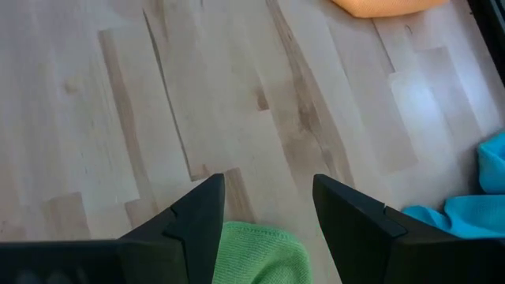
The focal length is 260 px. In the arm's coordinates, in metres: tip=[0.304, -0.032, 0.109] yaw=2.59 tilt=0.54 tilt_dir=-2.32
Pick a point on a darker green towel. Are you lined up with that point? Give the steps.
Darker green towel: pixel (263, 252)
Going straight down, the gripper lands at: (247, 185)
Gap right in the picture ≈ 0.012 m
Gap up in the picture ≈ -0.054 m
Picture right, in the arm's axes = (cos(yaw), sin(yaw)) = (cos(2.59), sin(2.59)) = (-0.852, 0.524)
Picture up, in the arm's axes = (-sin(yaw), cos(yaw)) = (-0.524, -0.852)
Move = gap right · picture right + gap up · picture up = 0.012 · (-0.852, 0.524) + (-0.054) · (-0.524, -0.852) = (0.018, 0.052) m
New position = tip + move = (0.304, -0.032) + (0.018, 0.052) = (0.322, 0.020) m
Distance to move = √(0.018² + 0.052²) = 0.055 m
Lined up (within 0.02 m)? 0.055 ≥ 0.02, so no
